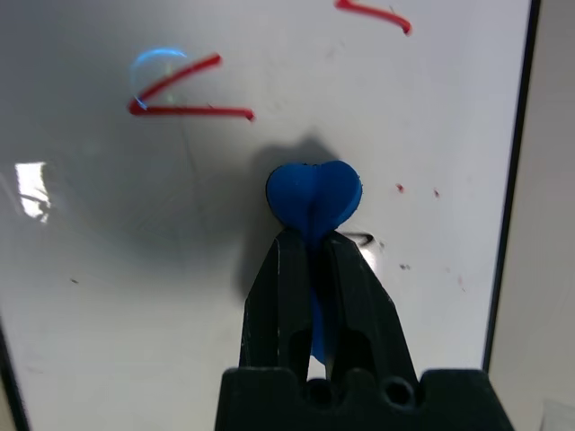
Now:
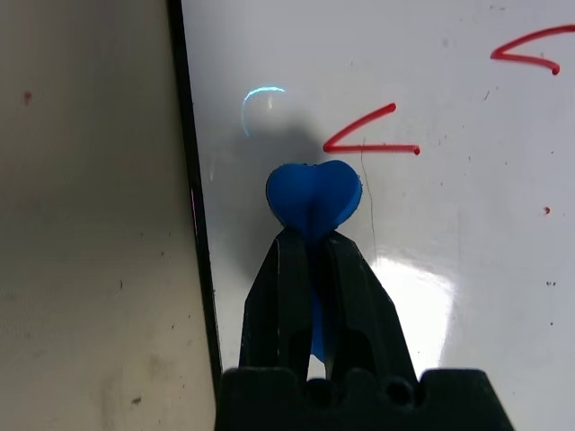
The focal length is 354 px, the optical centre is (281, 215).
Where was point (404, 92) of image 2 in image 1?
[233, 39]
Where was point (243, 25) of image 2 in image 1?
out of view
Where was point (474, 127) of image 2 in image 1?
[317, 90]
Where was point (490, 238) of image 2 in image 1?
hidden
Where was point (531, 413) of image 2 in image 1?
hidden
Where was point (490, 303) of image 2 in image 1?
hidden
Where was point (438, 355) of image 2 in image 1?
hidden
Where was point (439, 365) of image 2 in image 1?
hidden
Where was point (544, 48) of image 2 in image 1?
[394, 1]
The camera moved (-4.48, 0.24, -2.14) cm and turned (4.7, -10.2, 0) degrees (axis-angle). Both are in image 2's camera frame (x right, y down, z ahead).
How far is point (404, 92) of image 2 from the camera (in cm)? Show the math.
In image 1: (233, 39)
Lens distortion: small
Corrected for the turn = (233, 39) rotated by (-4.7, 10.2, 0) degrees = (297, 75)
Parallax in x = 297 - 404 = -107 px
Pixels from centre = 297 - 281 = 16 px
Depth = (focal length * move right - pixels from centre * move ahead) / parallax = (354 * (-4.48) - 16 * (-2.14)) / (-107) = (-1585.92 - (-34.24)) / (-107) = -1551.68 / (-107) = 14.5 cm
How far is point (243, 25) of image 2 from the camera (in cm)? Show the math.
In image 1: out of view, so can't triangulate
Depth ~ 13.6 cm
